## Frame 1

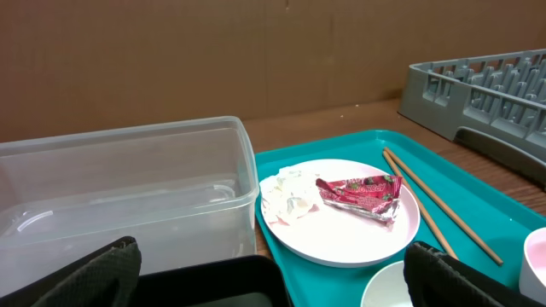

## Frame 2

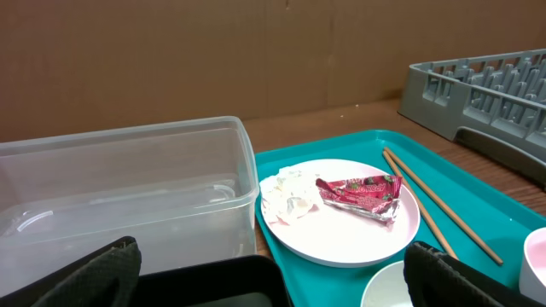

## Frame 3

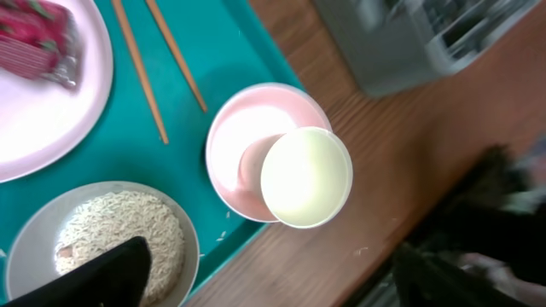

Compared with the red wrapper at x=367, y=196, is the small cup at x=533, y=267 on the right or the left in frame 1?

right

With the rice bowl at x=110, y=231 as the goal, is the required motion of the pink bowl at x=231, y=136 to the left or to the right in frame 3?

left

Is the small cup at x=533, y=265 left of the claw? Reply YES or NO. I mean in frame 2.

NO

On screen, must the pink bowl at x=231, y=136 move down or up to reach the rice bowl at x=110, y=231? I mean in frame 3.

down

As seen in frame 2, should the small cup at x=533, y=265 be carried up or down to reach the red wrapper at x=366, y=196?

up

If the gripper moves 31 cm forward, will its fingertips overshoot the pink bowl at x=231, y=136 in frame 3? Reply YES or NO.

YES

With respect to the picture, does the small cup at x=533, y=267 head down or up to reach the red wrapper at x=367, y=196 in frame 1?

up

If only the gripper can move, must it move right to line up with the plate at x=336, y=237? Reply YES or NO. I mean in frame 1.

YES

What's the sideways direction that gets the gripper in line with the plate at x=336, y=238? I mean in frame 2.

right

